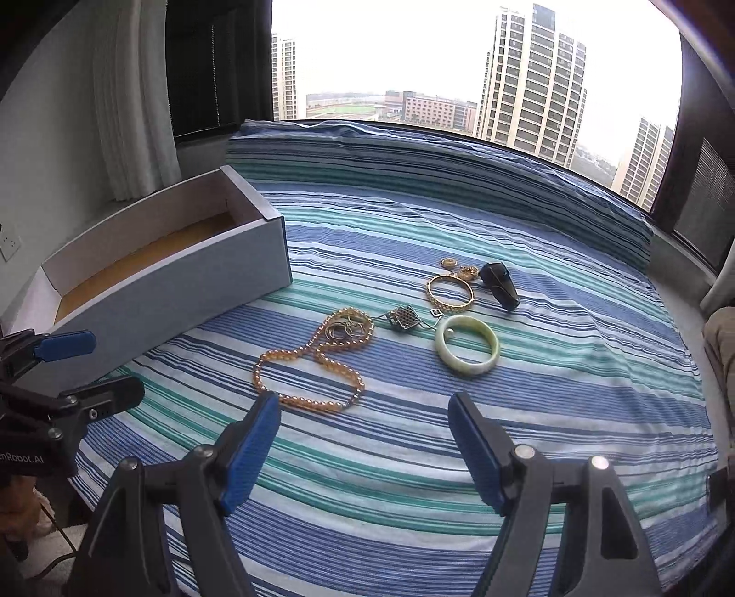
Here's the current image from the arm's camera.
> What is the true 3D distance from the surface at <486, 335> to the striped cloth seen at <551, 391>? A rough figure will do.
Approximately 106 mm
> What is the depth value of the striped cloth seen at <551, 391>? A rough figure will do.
Approximately 263 mm
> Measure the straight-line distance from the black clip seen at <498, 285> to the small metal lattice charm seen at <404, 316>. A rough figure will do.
Approximately 142 mm
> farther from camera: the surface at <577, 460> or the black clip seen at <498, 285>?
The black clip seen at <498, 285>
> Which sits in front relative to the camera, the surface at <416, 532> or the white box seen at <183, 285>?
The surface at <416, 532>
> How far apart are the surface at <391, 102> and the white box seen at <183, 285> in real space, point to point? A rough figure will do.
Approximately 709 mm
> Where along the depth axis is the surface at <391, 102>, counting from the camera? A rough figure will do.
Approximately 608 mm
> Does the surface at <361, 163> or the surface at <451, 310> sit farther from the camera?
The surface at <361, 163>
